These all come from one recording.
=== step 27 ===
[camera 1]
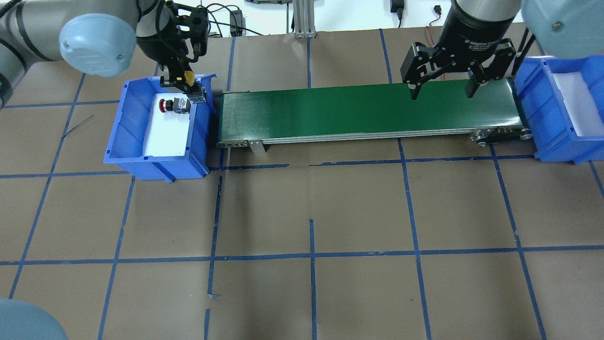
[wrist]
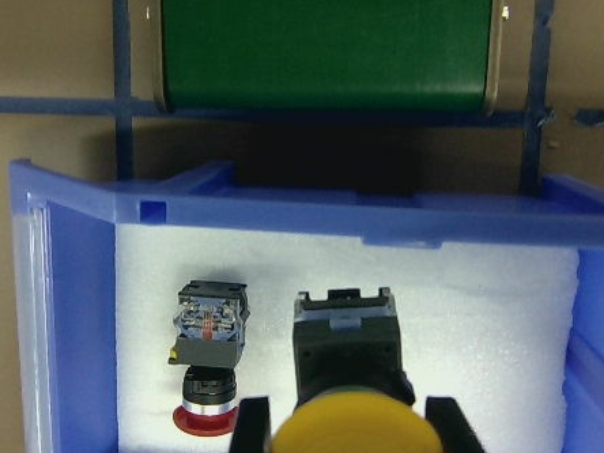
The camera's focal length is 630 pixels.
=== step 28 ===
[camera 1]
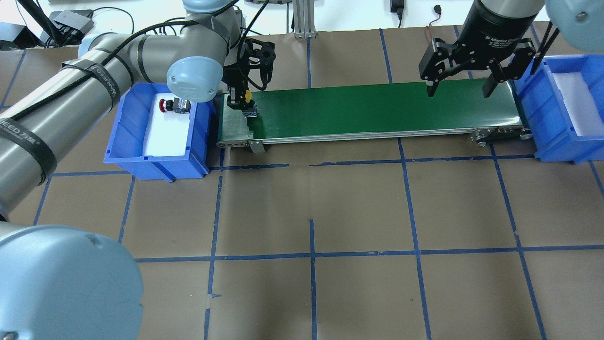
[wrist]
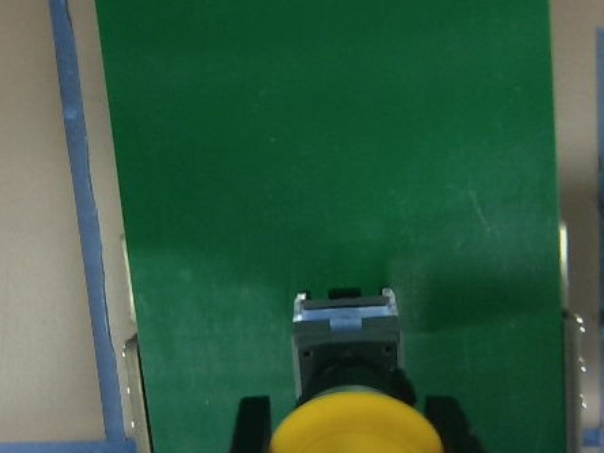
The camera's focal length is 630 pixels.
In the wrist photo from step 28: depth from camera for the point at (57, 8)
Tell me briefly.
About 11.2 in from the camera.

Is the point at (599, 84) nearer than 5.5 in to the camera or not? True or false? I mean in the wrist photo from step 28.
False.

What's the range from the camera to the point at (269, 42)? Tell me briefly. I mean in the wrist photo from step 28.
8.3 in from the camera.

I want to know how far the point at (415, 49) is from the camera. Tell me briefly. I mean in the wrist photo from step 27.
11.5 in, roughly.

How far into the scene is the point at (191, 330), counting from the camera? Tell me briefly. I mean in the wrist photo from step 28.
The point at (191, 330) sits about 9.0 in away.

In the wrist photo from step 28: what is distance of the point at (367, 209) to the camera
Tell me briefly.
It's 8.5 in away.

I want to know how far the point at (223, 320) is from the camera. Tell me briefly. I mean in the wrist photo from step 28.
9.0 in from the camera.

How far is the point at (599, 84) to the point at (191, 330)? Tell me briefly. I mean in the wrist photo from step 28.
Close to 7.9 in.

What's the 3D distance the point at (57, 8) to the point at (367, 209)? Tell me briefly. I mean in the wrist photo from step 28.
That's roughly 6.9 in.

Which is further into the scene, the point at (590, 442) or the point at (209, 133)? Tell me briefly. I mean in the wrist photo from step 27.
The point at (209, 133) is further.

